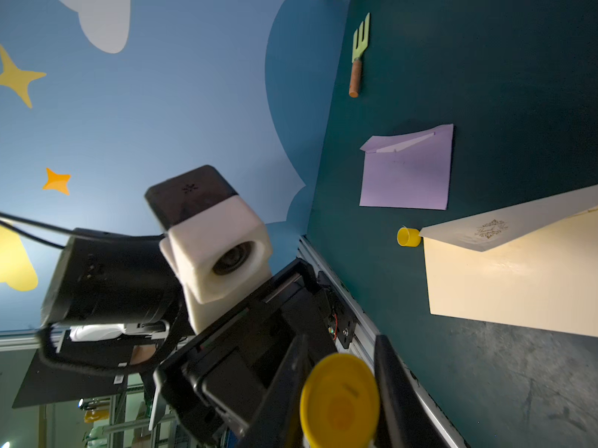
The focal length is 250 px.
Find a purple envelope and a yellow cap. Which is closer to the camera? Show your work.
Purple envelope: pixel (406, 168), depth ≈ 41.5 cm
Yellow cap: pixel (339, 397), depth ≈ 7.2 cm
Comparison: 7.2 < 41.5
Answer: yellow cap
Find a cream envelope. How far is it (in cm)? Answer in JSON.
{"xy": [568, 262], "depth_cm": 21.7}
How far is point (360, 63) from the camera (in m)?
0.584
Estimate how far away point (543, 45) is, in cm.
25.3
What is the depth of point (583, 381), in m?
0.202
